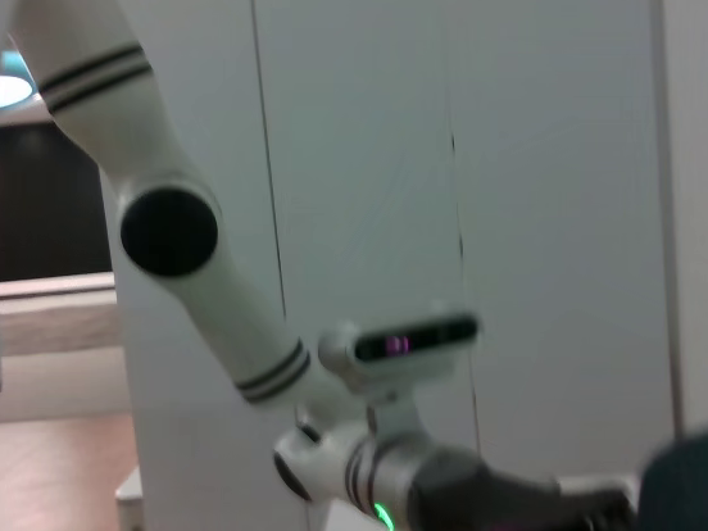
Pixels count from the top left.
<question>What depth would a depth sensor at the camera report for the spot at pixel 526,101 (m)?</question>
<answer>1.46 meters or so.</answer>
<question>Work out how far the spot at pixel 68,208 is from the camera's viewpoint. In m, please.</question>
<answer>The camera is 5.60 meters from the spot at pixel 68,208.</answer>
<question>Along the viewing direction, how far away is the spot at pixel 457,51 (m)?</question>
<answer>It's roughly 1.46 meters from the lens.</answer>
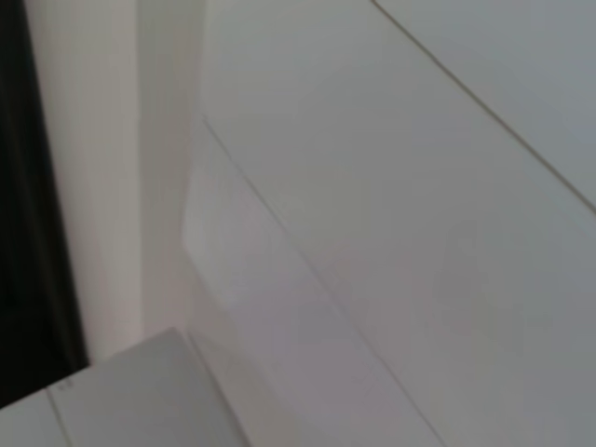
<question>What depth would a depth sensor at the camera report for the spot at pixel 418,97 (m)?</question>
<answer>0.54 meters or so.</answer>
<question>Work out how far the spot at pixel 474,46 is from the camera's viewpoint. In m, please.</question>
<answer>The camera is 0.47 meters from the spot at pixel 474,46.</answer>
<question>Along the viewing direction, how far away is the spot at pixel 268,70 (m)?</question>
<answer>It's roughly 0.71 meters from the lens.</answer>
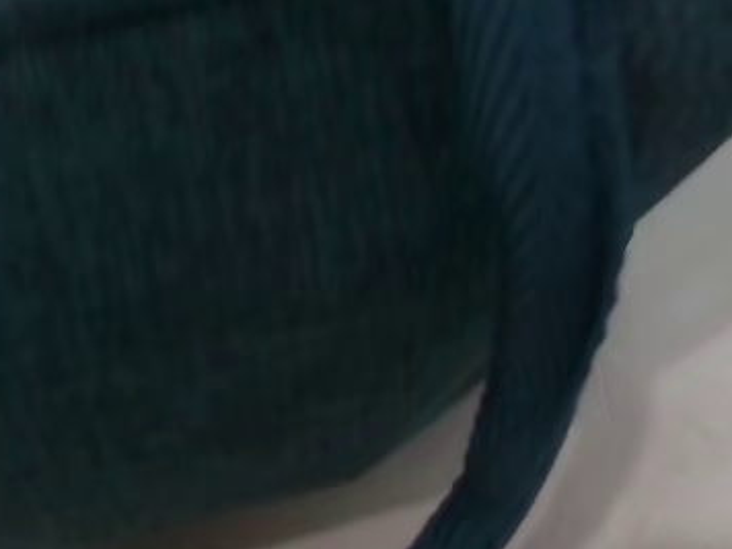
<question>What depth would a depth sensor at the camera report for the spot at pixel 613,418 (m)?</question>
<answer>0.30 meters or so.</answer>
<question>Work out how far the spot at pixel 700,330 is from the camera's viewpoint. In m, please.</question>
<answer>The camera is 0.31 meters from the spot at pixel 700,330.</answer>
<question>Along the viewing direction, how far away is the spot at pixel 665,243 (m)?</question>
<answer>It's roughly 0.33 meters from the lens.</answer>
